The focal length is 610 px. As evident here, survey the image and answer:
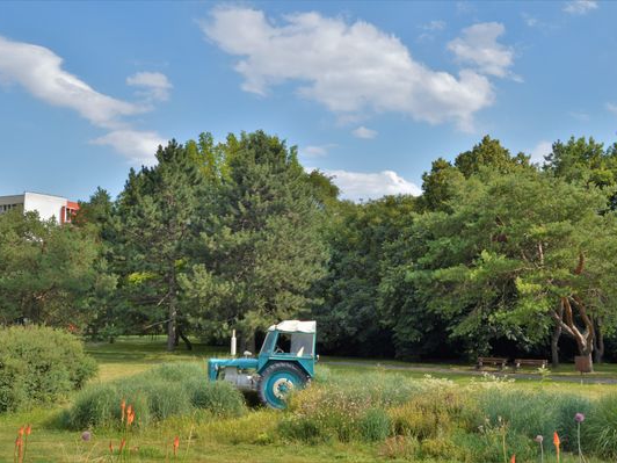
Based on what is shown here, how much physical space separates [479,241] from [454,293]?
2.29 m

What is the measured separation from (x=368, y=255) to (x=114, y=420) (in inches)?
933

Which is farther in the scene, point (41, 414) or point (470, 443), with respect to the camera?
point (41, 414)

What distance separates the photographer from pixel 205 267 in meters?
28.1

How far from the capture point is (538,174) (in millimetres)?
23111

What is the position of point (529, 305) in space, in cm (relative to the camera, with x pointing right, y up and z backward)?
(672, -226, -1871)

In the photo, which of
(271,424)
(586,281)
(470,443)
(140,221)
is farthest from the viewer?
(140,221)

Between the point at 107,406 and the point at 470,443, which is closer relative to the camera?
the point at 470,443

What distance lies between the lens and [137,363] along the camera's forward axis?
2546cm

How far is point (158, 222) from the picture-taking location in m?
31.0

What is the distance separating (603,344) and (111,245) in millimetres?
24578

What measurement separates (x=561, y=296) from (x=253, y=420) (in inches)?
538

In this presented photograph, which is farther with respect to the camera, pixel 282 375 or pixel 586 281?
pixel 586 281

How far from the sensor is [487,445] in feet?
25.6

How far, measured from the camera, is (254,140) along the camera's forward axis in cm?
3088

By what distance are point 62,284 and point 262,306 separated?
36.6ft

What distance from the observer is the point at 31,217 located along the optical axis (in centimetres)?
3765

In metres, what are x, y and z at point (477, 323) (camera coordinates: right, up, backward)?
(5.98, -3.25, -21.77)

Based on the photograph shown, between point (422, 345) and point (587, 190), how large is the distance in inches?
440

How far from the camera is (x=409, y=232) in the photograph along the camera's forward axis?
2839 centimetres

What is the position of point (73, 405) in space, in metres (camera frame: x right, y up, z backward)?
(-4.01, -2.97, -10.48)

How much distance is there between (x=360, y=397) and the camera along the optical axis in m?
9.71

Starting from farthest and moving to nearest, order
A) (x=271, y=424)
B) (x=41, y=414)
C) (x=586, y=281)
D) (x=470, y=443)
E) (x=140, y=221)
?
1. (x=140, y=221)
2. (x=586, y=281)
3. (x=41, y=414)
4. (x=271, y=424)
5. (x=470, y=443)
